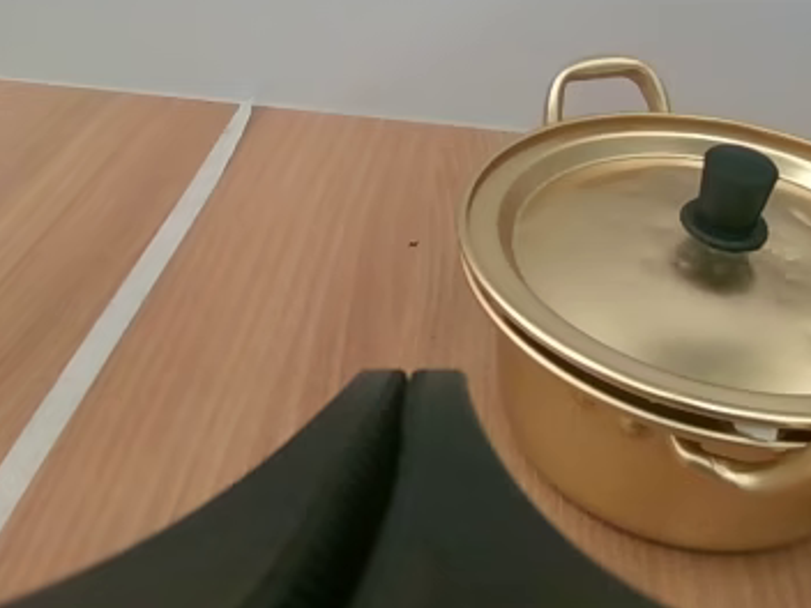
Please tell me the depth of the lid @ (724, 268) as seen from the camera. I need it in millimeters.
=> 272
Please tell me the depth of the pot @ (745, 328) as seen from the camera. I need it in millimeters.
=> 252
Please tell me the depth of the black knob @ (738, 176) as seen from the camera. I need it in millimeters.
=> 272
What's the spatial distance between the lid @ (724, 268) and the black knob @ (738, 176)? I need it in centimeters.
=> 2.8
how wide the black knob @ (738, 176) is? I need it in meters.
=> 0.021
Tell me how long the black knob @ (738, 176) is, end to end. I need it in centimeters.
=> 3.3
